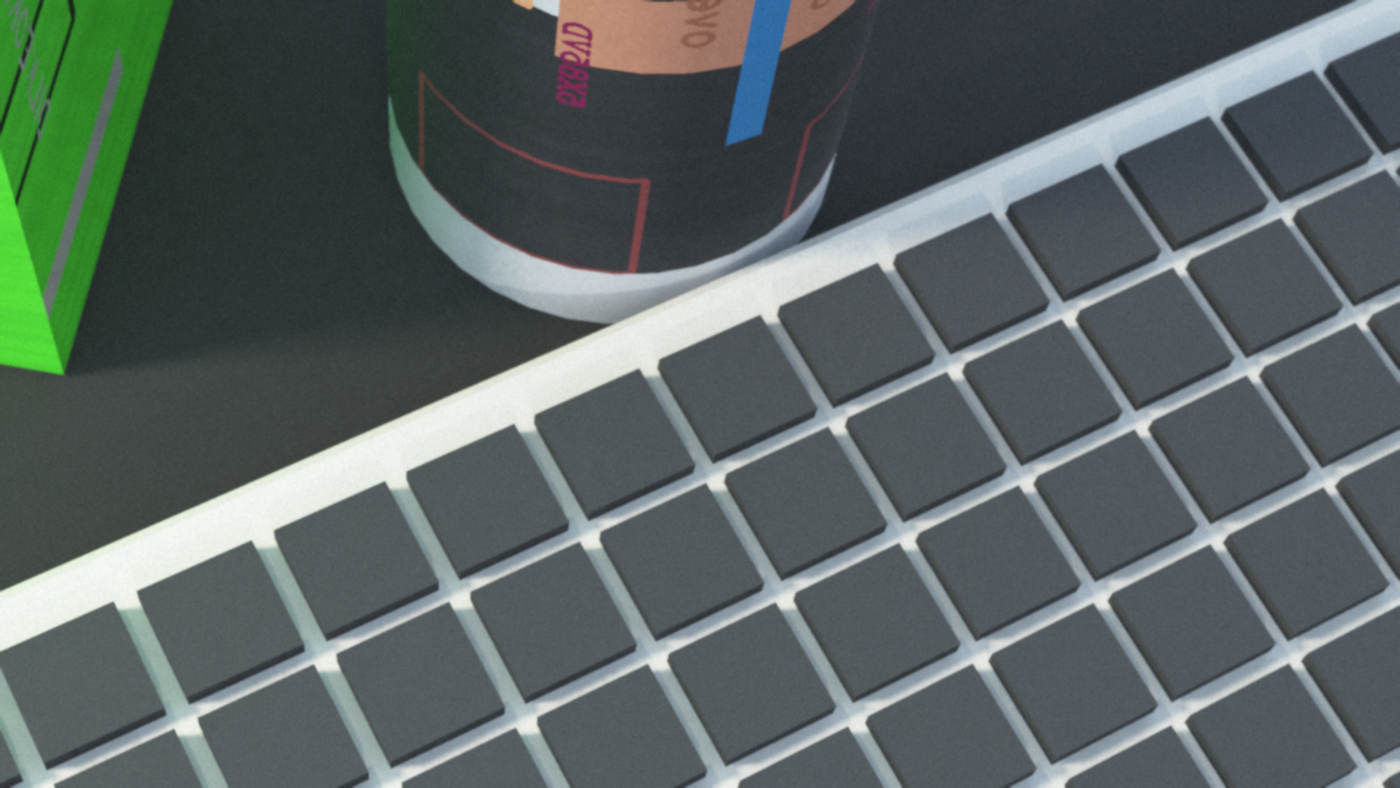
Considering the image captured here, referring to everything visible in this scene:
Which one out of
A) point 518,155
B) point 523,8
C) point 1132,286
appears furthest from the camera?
point 1132,286

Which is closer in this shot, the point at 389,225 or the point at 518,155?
the point at 518,155

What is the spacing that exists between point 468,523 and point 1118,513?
0.287ft

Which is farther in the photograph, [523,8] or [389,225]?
[389,225]

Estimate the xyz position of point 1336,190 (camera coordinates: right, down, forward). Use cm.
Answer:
(9.3, -3.0, 37.1)

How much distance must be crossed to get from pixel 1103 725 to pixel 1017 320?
0.198ft

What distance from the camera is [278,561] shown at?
330mm

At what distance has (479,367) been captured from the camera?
0.36 metres

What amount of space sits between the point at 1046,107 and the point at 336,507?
13.1 centimetres

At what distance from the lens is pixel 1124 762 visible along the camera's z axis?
326 mm

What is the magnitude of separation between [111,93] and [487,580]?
0.09 m

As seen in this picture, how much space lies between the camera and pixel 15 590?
325 millimetres

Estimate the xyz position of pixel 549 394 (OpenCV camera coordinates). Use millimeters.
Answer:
(-20, 0, 344)

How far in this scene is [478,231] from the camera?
354 mm

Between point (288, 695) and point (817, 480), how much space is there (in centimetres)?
7.5

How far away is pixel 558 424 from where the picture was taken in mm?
339

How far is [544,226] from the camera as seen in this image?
34.4 cm

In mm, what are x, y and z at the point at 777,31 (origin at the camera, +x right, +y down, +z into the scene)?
(9, -44, 306)

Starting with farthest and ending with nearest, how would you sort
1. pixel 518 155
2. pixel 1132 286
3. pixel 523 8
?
1. pixel 1132 286
2. pixel 518 155
3. pixel 523 8

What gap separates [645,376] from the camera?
34.7cm

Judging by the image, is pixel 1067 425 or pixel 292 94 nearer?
pixel 1067 425

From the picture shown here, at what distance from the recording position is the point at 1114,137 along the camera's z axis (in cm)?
37.2
